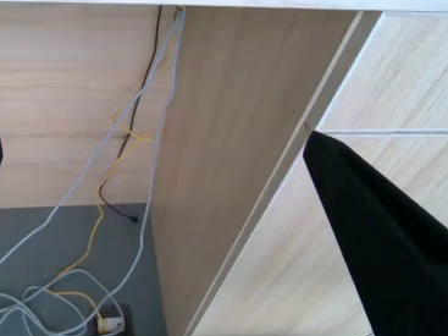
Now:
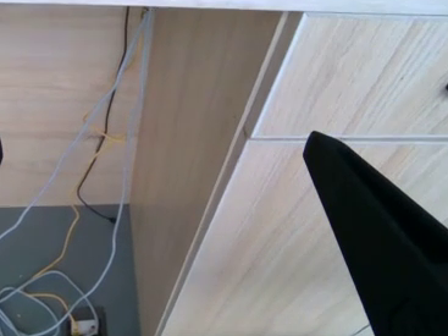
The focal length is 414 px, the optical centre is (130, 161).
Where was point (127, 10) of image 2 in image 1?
[161, 10]
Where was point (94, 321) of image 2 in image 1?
[120, 319]
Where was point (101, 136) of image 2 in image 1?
[127, 135]
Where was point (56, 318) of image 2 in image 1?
[83, 316]
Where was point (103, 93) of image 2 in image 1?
[132, 93]
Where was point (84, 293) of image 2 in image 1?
[110, 292]
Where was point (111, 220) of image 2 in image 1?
[133, 219]
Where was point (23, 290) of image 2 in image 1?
[49, 288]
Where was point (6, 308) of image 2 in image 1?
[33, 306]
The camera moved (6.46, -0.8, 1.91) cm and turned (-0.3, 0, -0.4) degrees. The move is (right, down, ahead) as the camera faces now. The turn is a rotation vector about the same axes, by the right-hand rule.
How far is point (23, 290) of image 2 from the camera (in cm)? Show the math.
Match in image 1: (49, 288)
Lens distortion: small
With the camera's turn undone = (49, 288) rotated by (0.3, 0, 0.4) degrees = (48, 285)
Disparity in x = 48 − 23 = 25 px
Pixels from centre = 48 − 130 = -82 px
Depth = (focal length × move right − pixels from centre × move ahead) ÷ disparity = (414 × 6.46 − (-82) × 1.91) ÷ 25 = (2674.44 − (-156.62)) ÷ 25 = 2831.06 ÷ 25 = 113.2 cm
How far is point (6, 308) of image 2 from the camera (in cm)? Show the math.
Match in image 1: (33, 306)
Lens distortion: small
With the camera's turn undone = (33, 306) rotated by (0.3, 0, 0.4) degrees = (32, 303)
Disparity in x = 32 − 6 = 26 px
Pixels from centre = 32 − 130 = -98 px
Depth = (focal length × move right − pixels from centre × move ahead) ÷ disparity = (414 × 6.46 − (-98) × 1.91) ÷ 26 = (2674.44 − (-187.18)) ÷ 26 = 2861.62 ÷ 26 = 110.1 cm
